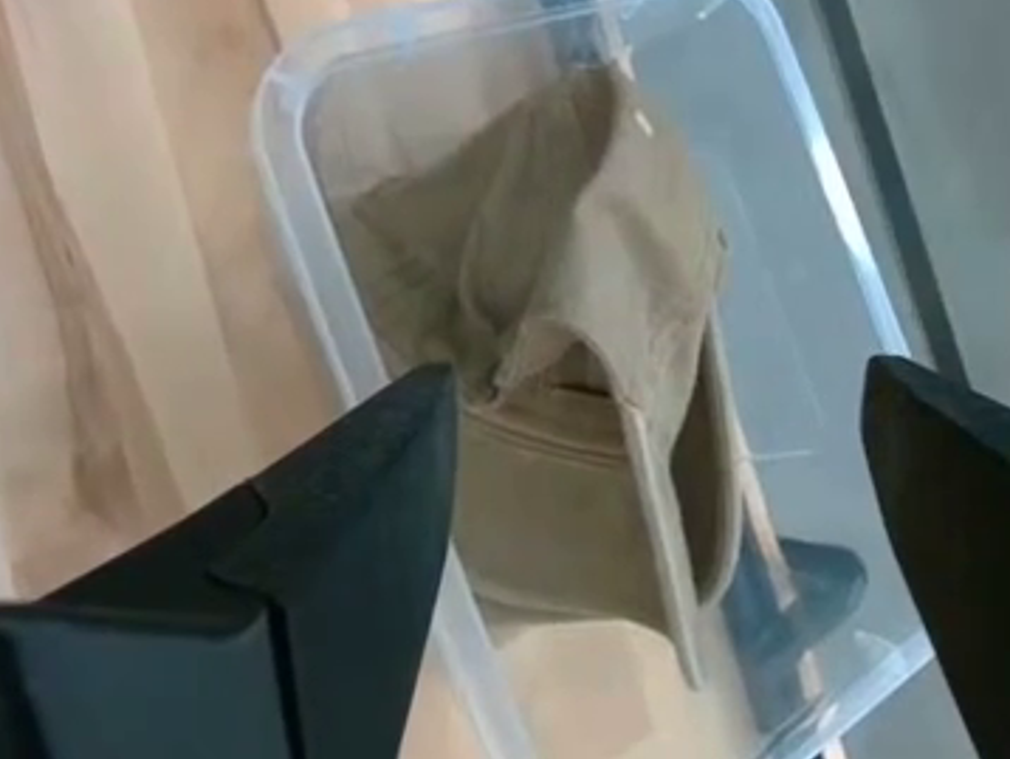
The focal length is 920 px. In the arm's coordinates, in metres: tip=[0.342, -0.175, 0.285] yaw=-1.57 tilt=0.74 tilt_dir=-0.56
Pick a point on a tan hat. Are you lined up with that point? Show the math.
Tan hat: at (582, 534)
Going straight down, the gripper lands at: (302, 461)
Error right in the image ~ 0.091 m
Error up in the image ~ -0.026 m
Image right, in the arm's axes = (cos(yaw), sin(yaw)) = (cos(-1.57), sin(-1.57)) = (0.001, -1.000)
Image up, in the arm's axes = (-sin(yaw), cos(yaw)) = (1.000, 0.001)
Move = error right * image right + error up * image up = 0.091 * (0.001, -1.000) + (-0.026) * (1.000, 0.001) = (-0.026, -0.091) m
Goal = tip + move = (0.342, -0.175) + (-0.026, -0.091) = (0.316, -0.266) m
Distance to move = sqrt((-0.026)**2 + (-0.091)**2) = 0.095 m
Lined up (within 0.02 m)? 0.095 >= 0.02, so no
